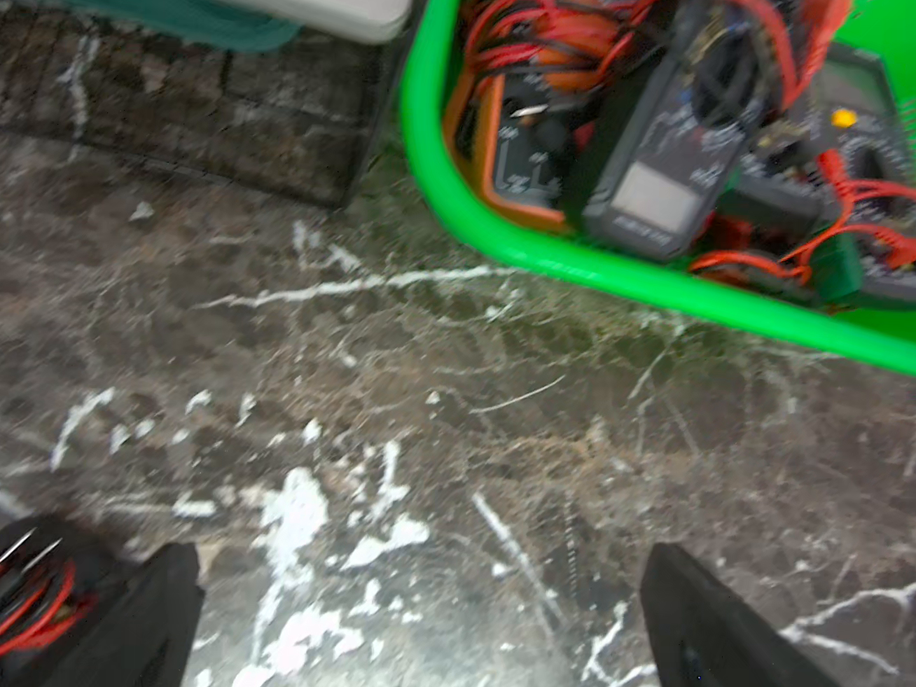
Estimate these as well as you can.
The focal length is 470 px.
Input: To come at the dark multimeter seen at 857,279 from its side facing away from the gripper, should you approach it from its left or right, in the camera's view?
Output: right
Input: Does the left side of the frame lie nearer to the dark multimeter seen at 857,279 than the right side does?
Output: no
